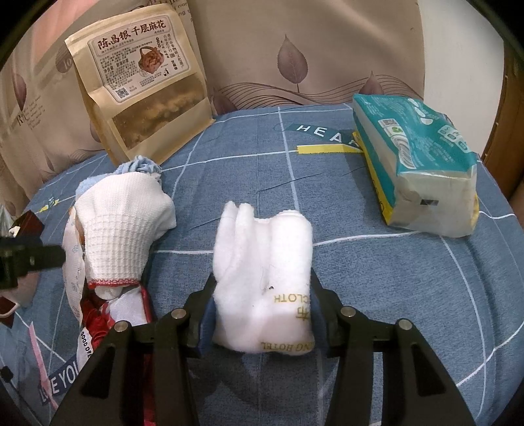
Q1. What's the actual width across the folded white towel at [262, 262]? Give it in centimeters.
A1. 4.8 centimeters.

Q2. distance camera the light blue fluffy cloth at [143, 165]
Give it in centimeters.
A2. 17.6 centimeters.

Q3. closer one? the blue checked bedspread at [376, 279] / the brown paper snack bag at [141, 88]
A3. The blue checked bedspread.

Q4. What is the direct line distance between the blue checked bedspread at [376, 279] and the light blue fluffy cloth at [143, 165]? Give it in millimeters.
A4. 225 millimeters.

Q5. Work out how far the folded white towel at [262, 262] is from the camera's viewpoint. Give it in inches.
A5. 4.0 inches.

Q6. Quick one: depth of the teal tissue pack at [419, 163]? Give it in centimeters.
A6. 9.8 centimeters.

